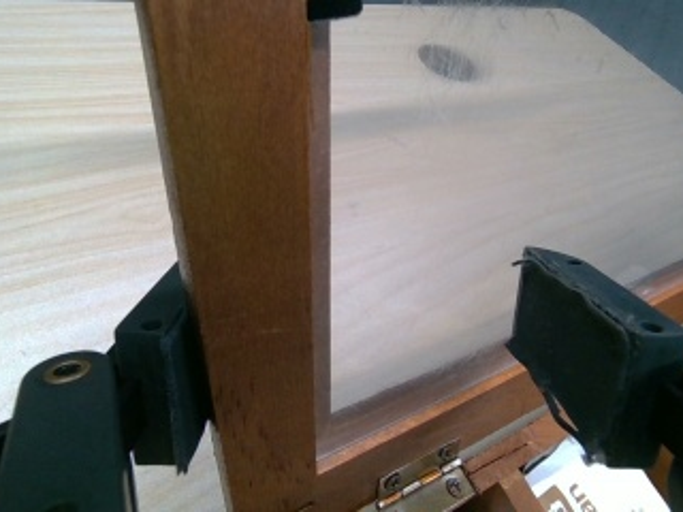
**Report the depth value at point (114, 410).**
It's roughly 57mm from the lens.

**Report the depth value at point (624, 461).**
It's roughly 71mm from the lens.

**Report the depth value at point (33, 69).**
It's roughly 227mm from the lens.

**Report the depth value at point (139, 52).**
It's roughly 259mm from the lens.

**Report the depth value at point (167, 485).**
It's roughly 138mm from the lens.

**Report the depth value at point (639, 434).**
It's roughly 70mm from the lens.

